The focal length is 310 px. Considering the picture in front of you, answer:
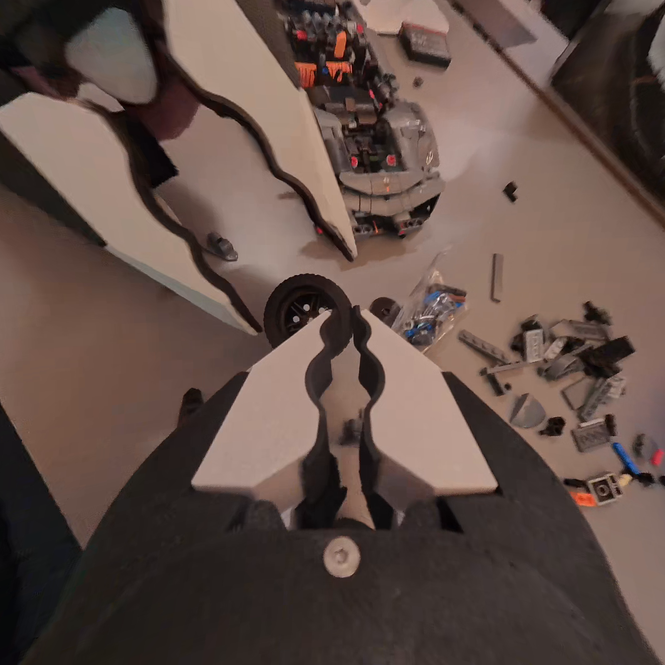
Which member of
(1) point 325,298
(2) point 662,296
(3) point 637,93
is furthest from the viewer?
(3) point 637,93

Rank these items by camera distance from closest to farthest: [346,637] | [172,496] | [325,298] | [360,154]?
[346,637], [172,496], [325,298], [360,154]

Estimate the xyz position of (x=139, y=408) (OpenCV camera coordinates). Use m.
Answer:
(-0.102, 0.041, 0.170)

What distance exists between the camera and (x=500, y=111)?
35.8cm

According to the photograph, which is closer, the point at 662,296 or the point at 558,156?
the point at 662,296

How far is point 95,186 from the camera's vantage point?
10.6 centimetres

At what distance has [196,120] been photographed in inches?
9.87

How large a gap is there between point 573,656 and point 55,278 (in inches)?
9.82

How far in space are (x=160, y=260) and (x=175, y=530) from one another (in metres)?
0.095

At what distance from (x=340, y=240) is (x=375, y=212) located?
96 millimetres

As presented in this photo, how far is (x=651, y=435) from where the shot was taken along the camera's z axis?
0.784 ft

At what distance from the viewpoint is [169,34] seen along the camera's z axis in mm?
97

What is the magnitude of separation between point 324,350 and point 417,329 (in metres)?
0.122

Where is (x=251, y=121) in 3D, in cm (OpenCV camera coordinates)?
(-2.7, -7.3, 11.1)

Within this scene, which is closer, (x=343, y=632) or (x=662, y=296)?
(x=343, y=632)

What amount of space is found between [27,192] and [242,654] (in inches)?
5.28

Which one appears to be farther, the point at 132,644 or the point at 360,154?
the point at 360,154

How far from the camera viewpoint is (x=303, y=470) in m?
0.068

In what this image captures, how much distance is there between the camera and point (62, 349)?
6.79 inches

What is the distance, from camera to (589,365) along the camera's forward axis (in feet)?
0.799

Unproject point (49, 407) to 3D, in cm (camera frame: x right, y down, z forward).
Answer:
(-14.1, 3.8, 16.1)

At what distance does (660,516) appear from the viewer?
0.700ft

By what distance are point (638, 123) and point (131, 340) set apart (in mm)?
561
